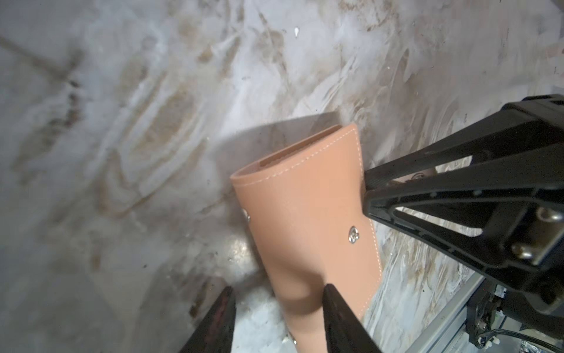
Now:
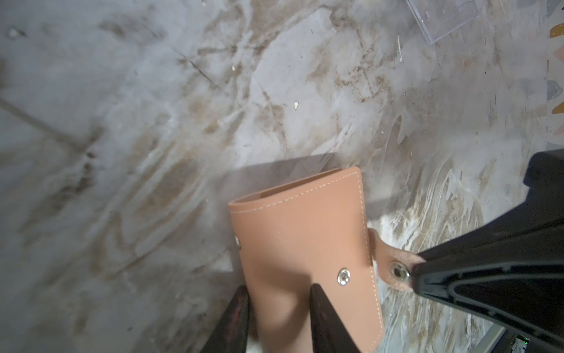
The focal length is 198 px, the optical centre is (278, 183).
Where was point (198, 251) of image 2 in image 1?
[204, 191]
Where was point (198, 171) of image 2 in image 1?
[196, 106]
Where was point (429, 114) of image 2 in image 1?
[438, 49]
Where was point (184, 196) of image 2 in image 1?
[183, 133]
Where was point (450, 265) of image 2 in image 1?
moved
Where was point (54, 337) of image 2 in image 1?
[70, 274]
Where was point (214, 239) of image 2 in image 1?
[220, 179]
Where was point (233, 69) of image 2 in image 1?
out of view
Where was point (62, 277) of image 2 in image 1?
[68, 216]
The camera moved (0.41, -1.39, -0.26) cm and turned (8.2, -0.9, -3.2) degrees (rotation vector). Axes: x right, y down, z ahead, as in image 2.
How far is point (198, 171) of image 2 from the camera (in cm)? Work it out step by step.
Same point in image 1: (196, 106)
Lens distortion: small
With the camera's turn undone = (196, 106) rotated by (-8.2, 0.9, 3.2) degrees = (207, 133)
Disparity in y = 133 - 171 = -38 px
Pixels from centre = 133 - 183 = -50 px
Depth = (focal length · move down - pixels from centre · move ahead) / disparity = (198 · (-1.39) - (-50) · (-0.26)) / (-38) = (-275.22 - 13) / (-38) = -288.22 / (-38) = 7.6 cm
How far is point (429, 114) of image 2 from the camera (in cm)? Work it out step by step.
Same point in image 1: (438, 49)
Lens distortion: small, but non-square pixels can throw off triangulation
Estimated depth ≈ 16.9 cm
